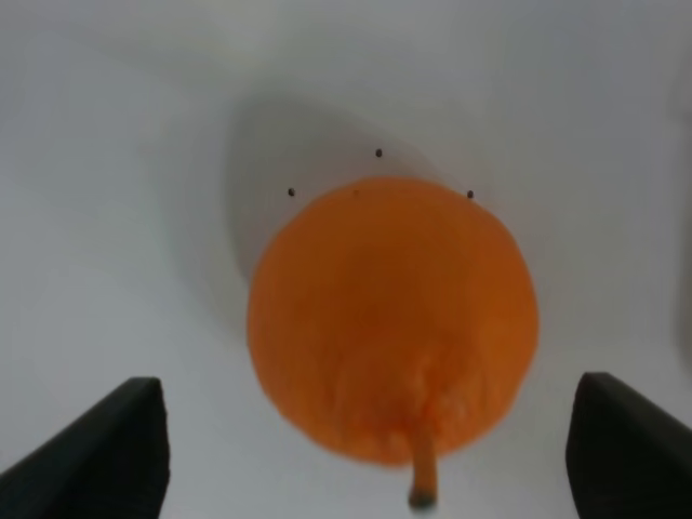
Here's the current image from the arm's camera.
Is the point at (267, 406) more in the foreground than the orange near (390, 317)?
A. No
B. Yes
A.

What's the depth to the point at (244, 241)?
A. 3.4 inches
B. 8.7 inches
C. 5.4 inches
B.

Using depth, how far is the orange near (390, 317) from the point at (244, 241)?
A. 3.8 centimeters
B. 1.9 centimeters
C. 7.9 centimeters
C.

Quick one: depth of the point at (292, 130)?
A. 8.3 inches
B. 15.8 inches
A.

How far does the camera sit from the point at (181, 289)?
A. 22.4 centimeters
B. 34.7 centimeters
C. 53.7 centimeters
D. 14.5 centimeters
A.

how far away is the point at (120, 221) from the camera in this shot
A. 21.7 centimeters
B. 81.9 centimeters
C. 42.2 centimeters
A.

